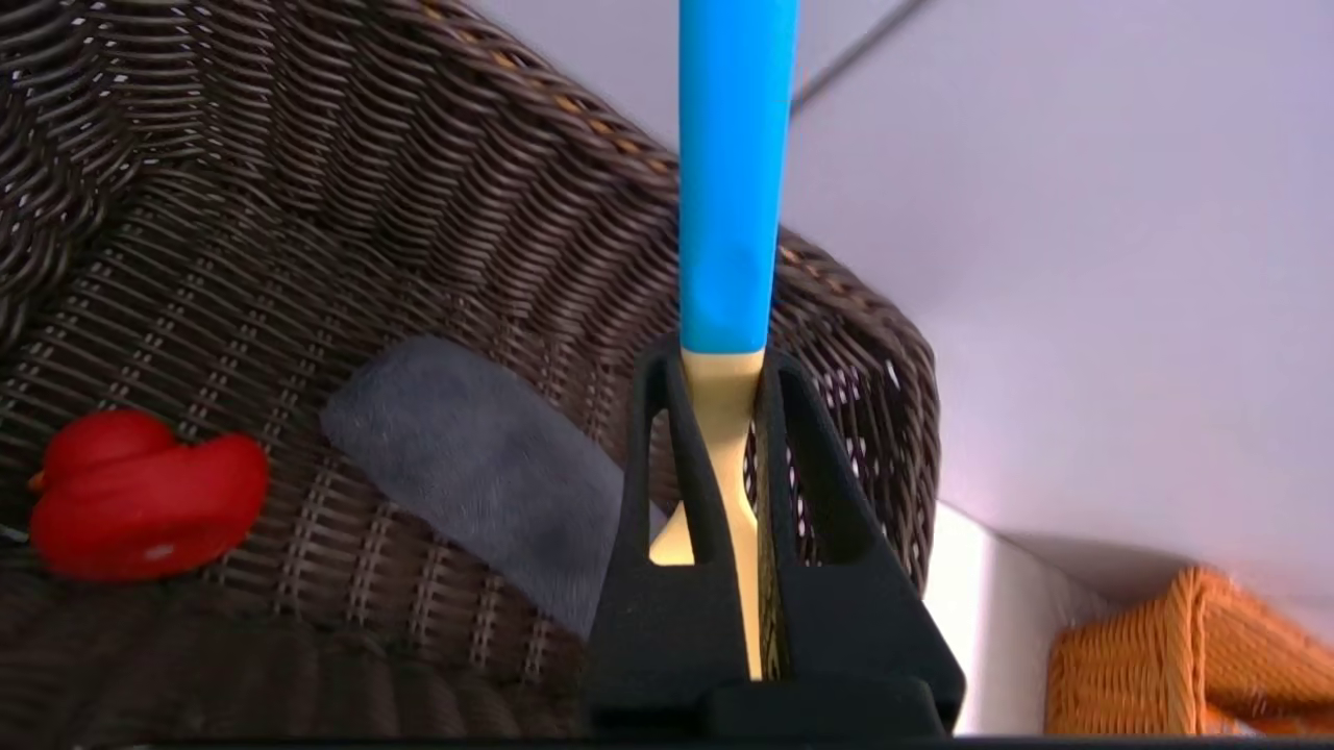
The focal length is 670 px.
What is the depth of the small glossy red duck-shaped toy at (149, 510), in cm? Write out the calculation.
Physical size ≈ 4.4 cm
Edges: (149, 414), (149, 578)
Size in the image = 578 - 414 = 164 px
Distance = focal length × physical size / size in the image = 670 × 4.4 / 164 = 18.0 cm
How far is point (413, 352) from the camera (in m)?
0.194
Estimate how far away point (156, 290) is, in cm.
21.2
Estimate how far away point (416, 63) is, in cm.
18.2
